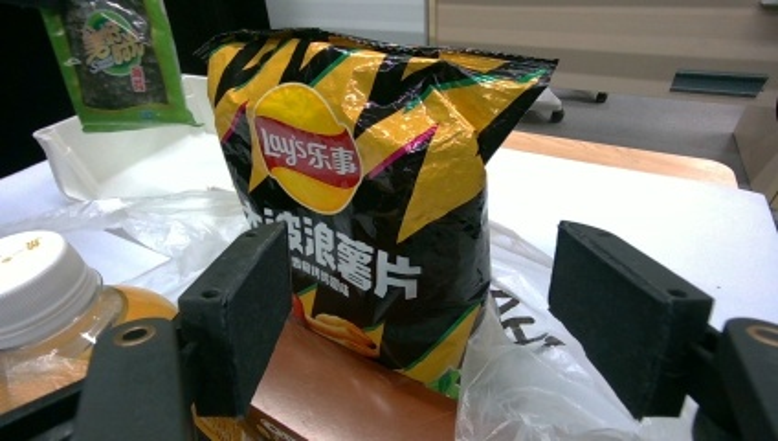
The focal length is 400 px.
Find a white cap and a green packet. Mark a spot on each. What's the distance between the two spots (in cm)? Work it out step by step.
White cap: pixel (50, 283), depth ≈ 10.6 cm
Green packet: pixel (109, 35), depth ≈ 33.1 cm
Gap in the image plane ≈ 22.3 cm
Depth gap = 33.1 - 10.6 = 22.5 cm
Straight-line distance = sqrt(gap in the image plane^2 + depth gap^2) = sqrt(22.3^2 + 22.5^2) = 31.7 cm
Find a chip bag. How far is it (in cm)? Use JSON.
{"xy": [366, 124], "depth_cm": 13.8}
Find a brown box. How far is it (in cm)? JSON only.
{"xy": [331, 395], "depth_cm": 18.6}
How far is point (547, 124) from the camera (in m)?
1.864
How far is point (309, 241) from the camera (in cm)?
18.9
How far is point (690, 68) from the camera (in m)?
1.180
